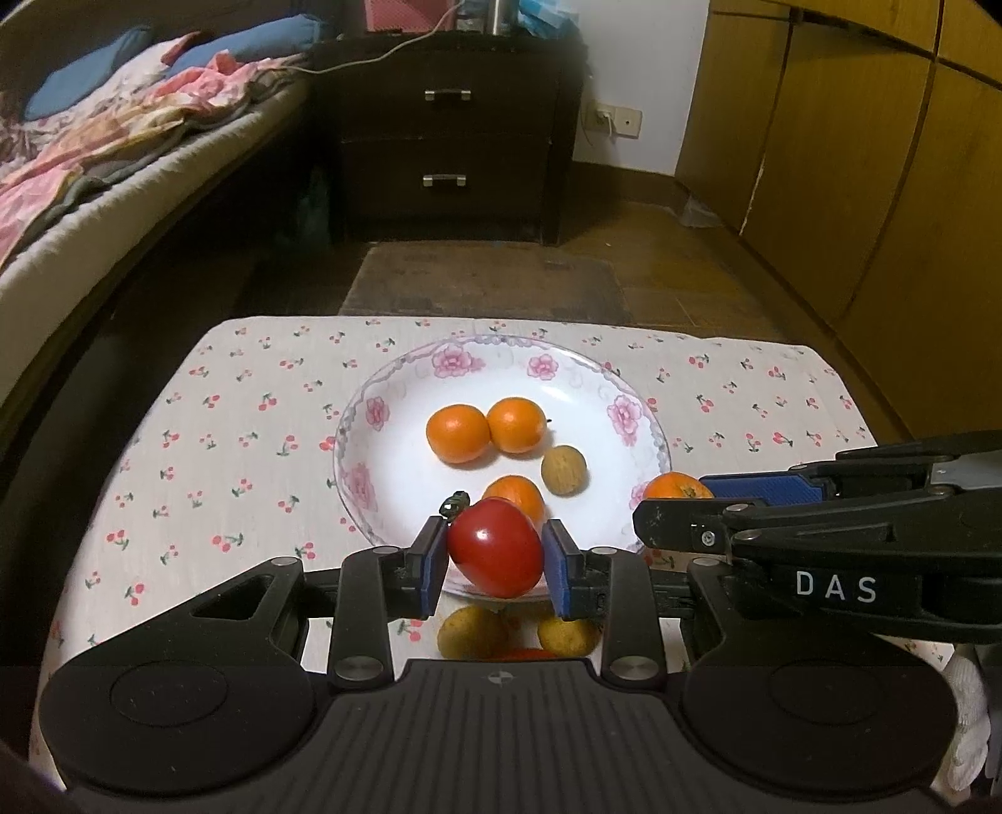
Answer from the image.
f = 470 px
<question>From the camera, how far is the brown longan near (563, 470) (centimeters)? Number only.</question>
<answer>25.4</answer>
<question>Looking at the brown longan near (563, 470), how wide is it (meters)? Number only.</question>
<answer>0.026</answer>
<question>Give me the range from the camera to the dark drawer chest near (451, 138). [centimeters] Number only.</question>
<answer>84.8</answer>
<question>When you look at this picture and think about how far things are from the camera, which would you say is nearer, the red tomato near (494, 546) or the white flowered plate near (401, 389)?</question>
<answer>red tomato</answer>
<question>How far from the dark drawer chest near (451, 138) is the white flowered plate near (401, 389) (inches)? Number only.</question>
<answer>31.6</answer>
